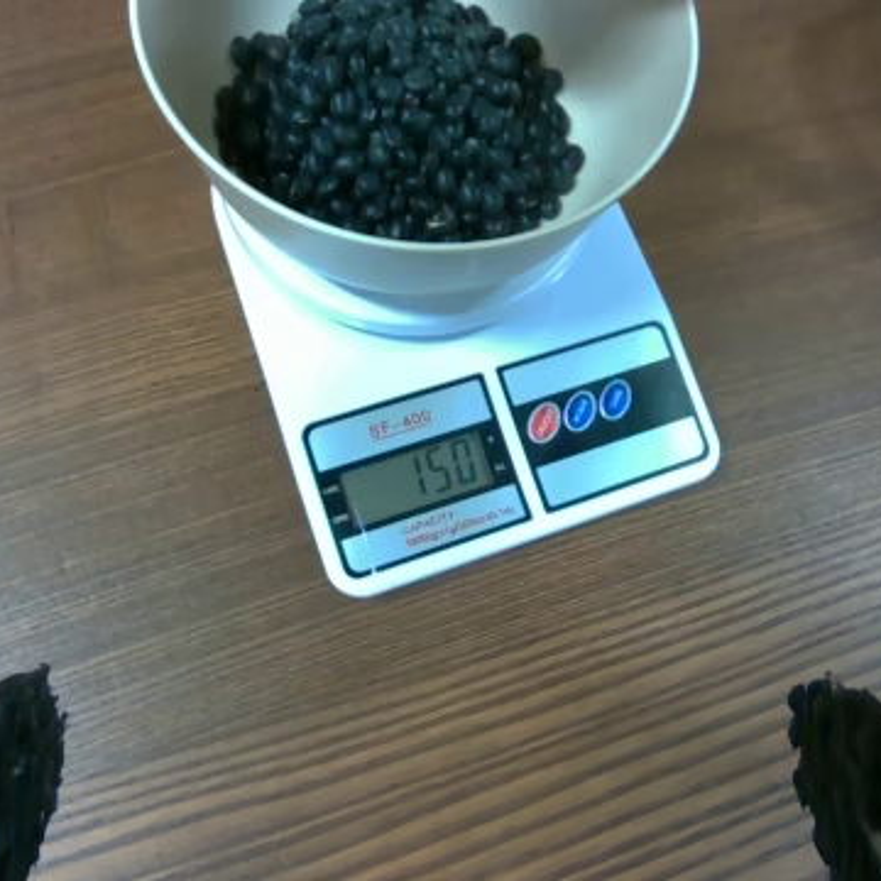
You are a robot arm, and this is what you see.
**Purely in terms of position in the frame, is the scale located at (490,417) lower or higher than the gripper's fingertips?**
The scale located at (490,417) is higher in the frame.

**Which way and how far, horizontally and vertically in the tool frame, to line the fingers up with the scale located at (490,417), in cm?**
Go 2cm right and 5cm down.

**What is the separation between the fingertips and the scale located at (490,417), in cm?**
20cm from the fingertips.

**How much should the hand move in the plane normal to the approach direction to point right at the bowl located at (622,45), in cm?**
You'd move 6cm right and 8cm up.

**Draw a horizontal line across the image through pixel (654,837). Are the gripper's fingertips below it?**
No.

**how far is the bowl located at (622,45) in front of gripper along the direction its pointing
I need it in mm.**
Approximately 238mm.

